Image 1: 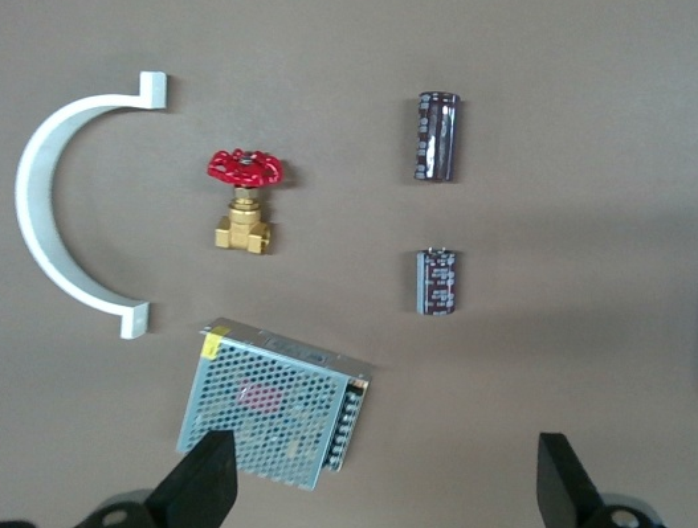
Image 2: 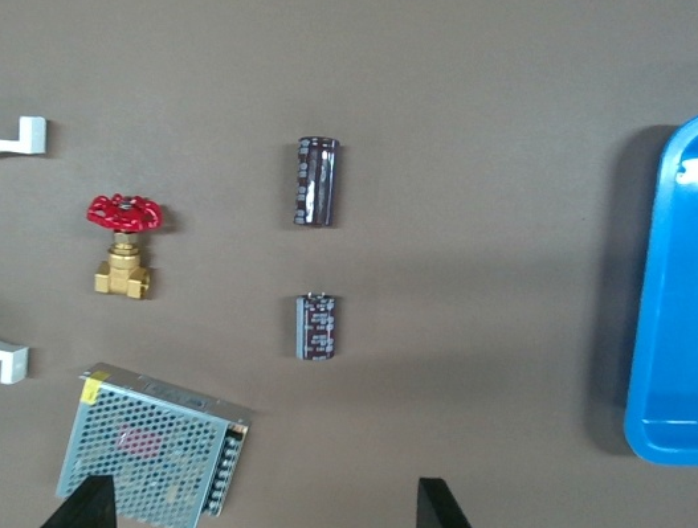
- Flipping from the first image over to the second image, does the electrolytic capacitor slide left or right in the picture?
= left
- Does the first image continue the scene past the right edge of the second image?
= no
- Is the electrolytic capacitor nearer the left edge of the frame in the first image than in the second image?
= no
